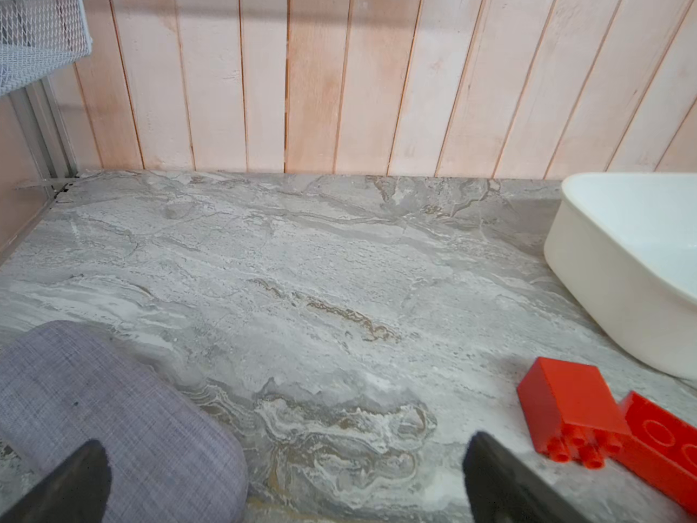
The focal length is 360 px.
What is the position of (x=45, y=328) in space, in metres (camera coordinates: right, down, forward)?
(-0.180, 0.037, 0.188)

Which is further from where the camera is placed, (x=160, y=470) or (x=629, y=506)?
(x=629, y=506)

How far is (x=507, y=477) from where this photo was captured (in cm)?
8.5

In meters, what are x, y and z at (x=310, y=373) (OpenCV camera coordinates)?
(-0.027, 0.068, 0.237)

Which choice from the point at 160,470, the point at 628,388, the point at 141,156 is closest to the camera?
the point at 160,470

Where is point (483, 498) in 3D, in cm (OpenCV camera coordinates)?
(3.0, 5.2, 9.4)

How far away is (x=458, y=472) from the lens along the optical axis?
0.693 feet

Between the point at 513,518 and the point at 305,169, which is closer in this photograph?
the point at 513,518

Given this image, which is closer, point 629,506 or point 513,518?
point 513,518

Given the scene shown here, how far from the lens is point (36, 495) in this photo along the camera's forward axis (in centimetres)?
6.5

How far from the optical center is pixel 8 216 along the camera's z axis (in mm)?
321

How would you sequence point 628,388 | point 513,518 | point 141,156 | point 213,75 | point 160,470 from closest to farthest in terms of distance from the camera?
point 513,518, point 160,470, point 628,388, point 213,75, point 141,156

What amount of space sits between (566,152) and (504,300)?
0.310 m

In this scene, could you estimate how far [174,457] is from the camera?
0.503 ft

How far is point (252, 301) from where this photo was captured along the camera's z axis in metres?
0.275

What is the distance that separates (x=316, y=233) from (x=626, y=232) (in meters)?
0.284

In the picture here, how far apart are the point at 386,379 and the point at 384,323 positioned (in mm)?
44

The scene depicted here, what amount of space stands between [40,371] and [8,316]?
0.350 ft

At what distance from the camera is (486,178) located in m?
0.477

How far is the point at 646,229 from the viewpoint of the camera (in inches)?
15.24

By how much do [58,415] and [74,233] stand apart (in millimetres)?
211

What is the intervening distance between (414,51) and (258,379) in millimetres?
376

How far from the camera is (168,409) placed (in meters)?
0.167
